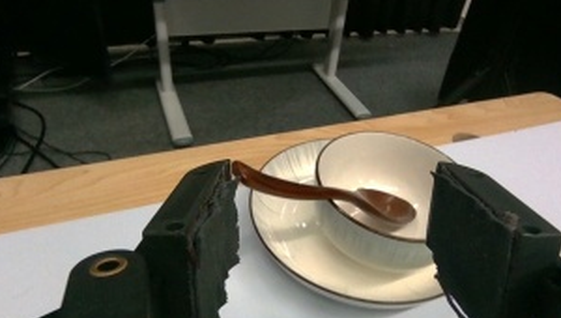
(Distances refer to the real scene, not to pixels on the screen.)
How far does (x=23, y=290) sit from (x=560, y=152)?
542 millimetres

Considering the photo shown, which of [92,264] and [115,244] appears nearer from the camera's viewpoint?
[92,264]

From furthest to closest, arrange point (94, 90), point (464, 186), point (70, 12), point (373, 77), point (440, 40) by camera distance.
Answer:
1. point (440, 40)
2. point (373, 77)
3. point (94, 90)
4. point (70, 12)
5. point (464, 186)

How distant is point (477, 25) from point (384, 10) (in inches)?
39.55

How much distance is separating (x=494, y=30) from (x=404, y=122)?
109.8 centimetres

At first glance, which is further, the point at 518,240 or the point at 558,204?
the point at 558,204

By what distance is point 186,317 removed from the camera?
0.077 m

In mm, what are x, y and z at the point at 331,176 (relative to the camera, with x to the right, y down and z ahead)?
(38, 13, 297)

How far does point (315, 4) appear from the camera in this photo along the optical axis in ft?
5.607

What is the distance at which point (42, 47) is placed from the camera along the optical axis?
1713 mm

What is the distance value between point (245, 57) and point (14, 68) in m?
1.015

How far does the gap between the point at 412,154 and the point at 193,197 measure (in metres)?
0.263

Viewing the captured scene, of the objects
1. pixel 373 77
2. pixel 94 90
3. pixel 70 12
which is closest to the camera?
pixel 70 12

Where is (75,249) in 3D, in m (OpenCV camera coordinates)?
(-0.150, 0.067, 0.299)

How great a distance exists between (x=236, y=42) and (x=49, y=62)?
901 millimetres

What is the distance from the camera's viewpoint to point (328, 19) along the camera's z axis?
1.773 metres

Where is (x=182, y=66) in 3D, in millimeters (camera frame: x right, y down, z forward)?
(-459, -432, 1946)

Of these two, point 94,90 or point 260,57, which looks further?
point 260,57

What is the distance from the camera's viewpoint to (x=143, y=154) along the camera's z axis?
1.406 m

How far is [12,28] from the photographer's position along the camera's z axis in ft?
5.542

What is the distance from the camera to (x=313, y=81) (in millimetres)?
1935

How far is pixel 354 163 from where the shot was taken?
31.8 centimetres

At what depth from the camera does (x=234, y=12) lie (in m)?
1.639
